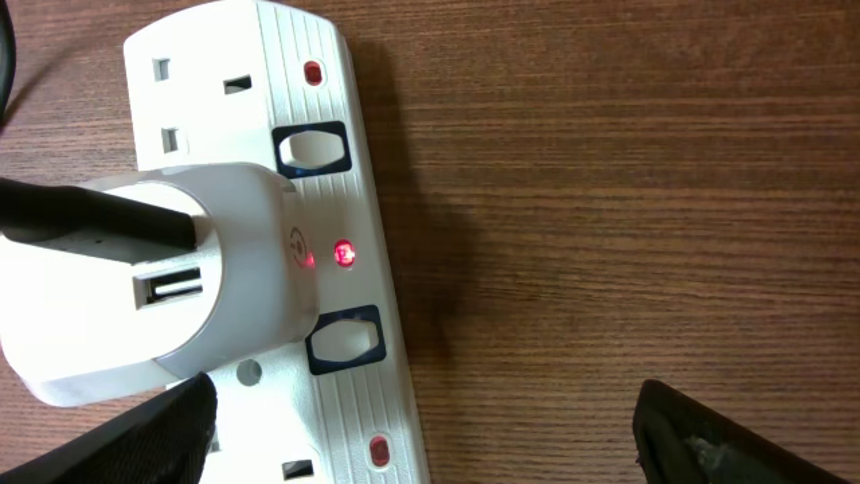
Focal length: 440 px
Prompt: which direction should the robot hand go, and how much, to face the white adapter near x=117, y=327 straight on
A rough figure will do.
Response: 6 cm to the left / 2 cm up

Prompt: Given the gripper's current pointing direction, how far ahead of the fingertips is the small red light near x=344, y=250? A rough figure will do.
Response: 4 cm

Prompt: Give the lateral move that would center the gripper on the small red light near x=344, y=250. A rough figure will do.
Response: 2 cm to the left

